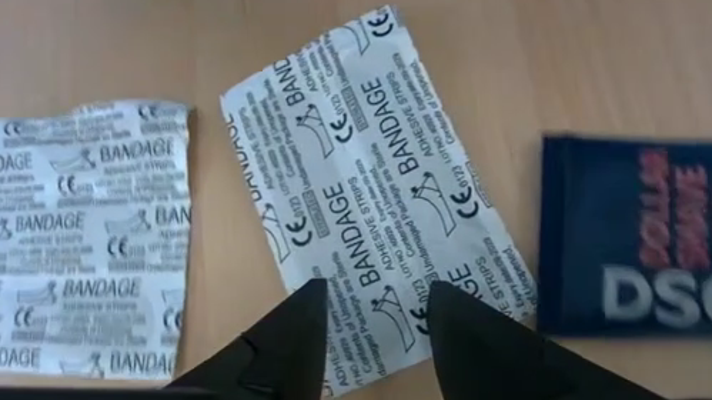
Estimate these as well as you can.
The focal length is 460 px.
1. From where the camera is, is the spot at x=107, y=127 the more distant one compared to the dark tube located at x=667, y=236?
Yes
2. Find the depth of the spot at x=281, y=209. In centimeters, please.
About 12.5 cm from the camera.
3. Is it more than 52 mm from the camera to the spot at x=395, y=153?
Yes
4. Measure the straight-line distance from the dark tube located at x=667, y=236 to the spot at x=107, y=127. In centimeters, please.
My estimate is 15.2 cm.
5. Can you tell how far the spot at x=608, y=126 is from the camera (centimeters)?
About 11.0 cm.
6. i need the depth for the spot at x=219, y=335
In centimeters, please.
12.2 cm.
